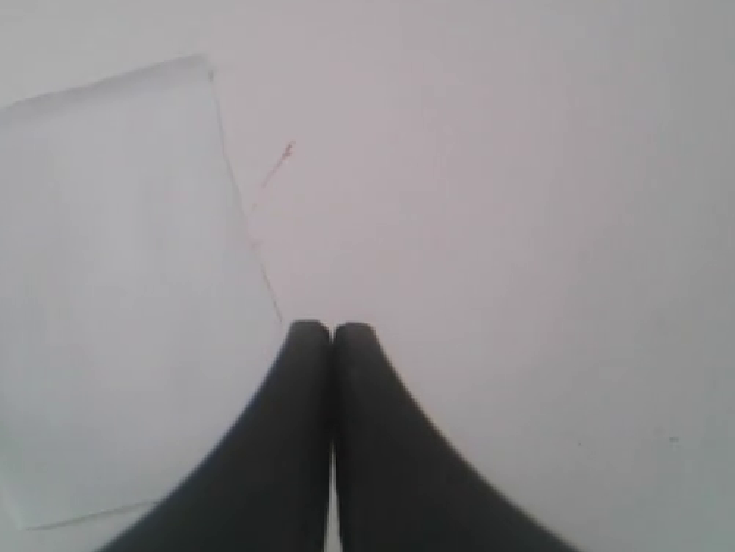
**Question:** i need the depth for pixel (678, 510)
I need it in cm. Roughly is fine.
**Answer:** 26cm.

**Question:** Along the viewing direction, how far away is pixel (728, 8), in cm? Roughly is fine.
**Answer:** 25cm.

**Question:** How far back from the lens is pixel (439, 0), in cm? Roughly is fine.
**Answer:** 25cm.

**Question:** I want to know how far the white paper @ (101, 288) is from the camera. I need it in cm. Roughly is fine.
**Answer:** 24cm.

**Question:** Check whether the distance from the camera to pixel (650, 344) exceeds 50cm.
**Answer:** No.

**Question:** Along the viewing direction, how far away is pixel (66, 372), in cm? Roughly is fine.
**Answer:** 25cm.

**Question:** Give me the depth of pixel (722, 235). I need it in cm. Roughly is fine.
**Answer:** 26cm.

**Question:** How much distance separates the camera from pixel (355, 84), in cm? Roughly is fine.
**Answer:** 25cm.

